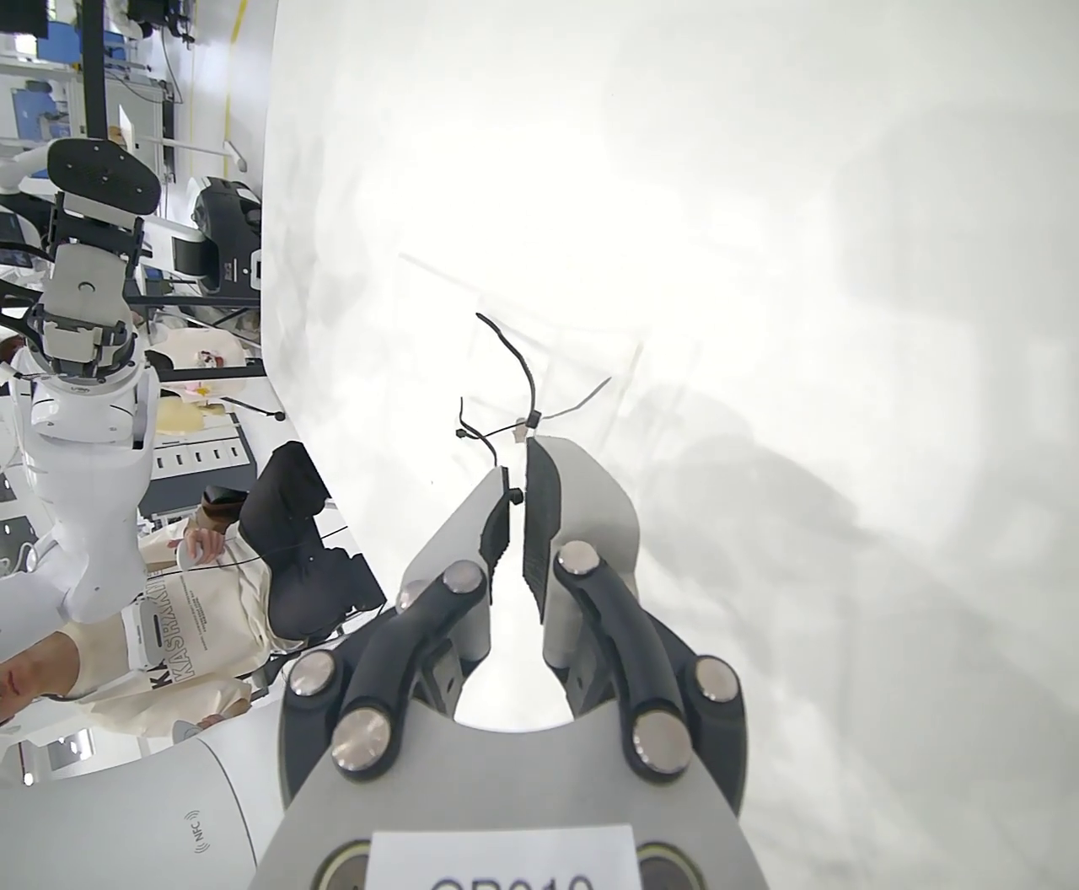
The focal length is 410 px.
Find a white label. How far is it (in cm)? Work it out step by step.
Position in the image: (552, 857)
Edge pixels: (370, 857), (636, 857)
Apparent size = 636 - 370 = 266 px
Real size ≈ 3.3 cm
Depth = focal length × real size / apparent size = 410 × 3.3 / 266 = 5.1 cm
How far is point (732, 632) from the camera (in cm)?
14.0
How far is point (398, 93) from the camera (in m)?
0.21
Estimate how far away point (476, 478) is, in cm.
22.8
